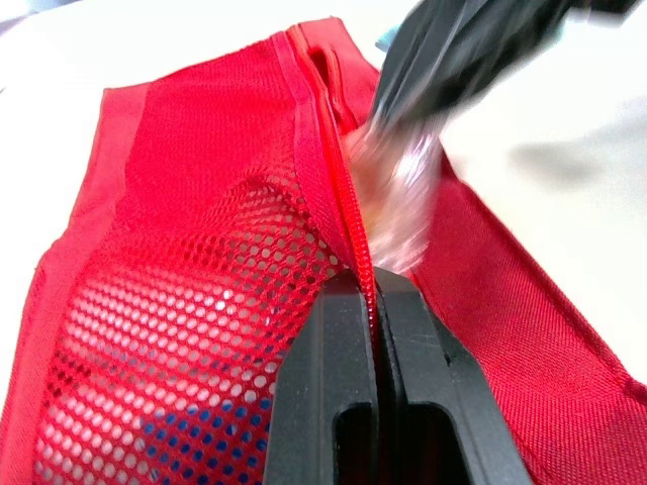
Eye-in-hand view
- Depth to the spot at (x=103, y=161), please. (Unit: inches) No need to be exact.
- About 9 in
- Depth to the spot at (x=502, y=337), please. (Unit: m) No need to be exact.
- About 0.12 m
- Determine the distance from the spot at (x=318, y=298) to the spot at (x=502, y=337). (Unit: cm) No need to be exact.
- About 8 cm
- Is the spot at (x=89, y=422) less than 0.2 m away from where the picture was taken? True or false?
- True
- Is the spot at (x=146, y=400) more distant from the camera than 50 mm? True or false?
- True
